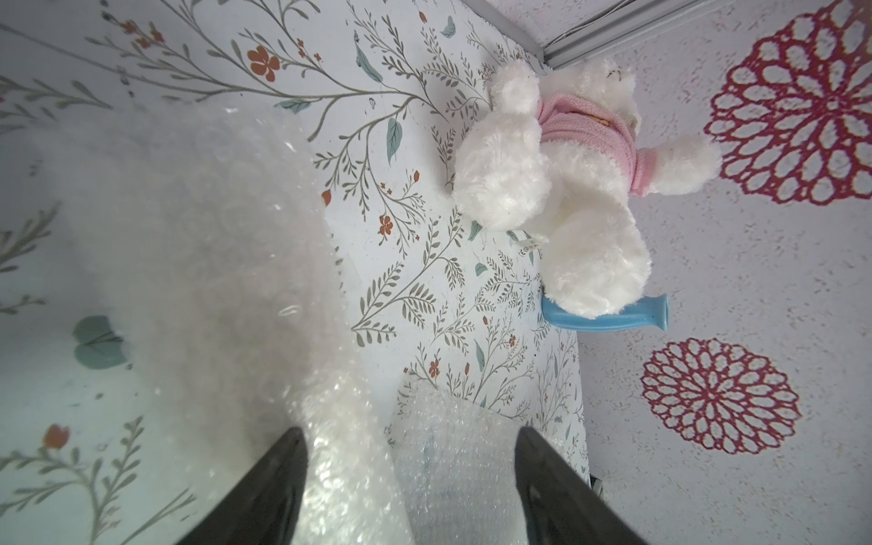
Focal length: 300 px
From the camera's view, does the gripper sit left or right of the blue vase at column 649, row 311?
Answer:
left
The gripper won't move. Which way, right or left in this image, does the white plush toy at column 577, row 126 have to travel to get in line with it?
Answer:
left
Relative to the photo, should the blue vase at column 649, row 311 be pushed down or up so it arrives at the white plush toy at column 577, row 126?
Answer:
up
